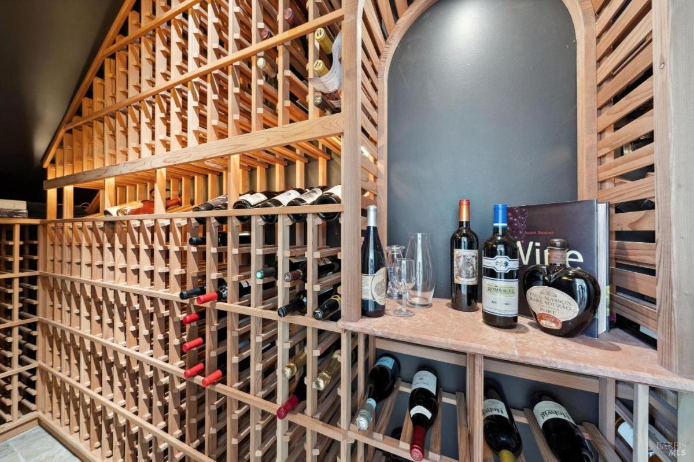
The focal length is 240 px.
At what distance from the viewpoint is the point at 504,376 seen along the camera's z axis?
0.80 metres

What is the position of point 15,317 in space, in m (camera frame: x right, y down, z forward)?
(-2.17, 0.56, 1.58)

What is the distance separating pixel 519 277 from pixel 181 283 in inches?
51.6

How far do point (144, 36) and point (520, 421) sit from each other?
7.20ft

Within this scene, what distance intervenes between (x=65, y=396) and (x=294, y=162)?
2.01m

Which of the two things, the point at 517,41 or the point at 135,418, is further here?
the point at 135,418

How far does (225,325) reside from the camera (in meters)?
0.96

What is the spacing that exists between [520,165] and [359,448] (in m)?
1.03

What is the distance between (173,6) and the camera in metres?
1.06

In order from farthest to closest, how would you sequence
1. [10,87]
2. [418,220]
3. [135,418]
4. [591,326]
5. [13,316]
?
[13,316]
[10,87]
[135,418]
[418,220]
[591,326]

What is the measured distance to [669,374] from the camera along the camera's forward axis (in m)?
0.41

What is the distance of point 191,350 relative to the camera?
0.98m

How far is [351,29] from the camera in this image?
0.68m

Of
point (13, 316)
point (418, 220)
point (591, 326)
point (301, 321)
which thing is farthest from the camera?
point (13, 316)

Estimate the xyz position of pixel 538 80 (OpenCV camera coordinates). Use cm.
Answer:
(61, -48, 78)

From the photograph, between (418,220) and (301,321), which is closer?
(301,321)

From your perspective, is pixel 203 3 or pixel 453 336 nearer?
pixel 453 336

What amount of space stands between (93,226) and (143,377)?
802 millimetres

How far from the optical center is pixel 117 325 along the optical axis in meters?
1.19

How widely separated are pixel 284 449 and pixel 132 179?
1.54 meters

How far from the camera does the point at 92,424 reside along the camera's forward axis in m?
1.30

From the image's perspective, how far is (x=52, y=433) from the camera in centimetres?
150

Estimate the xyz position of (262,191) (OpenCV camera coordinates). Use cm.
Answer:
(-37, -17, 106)
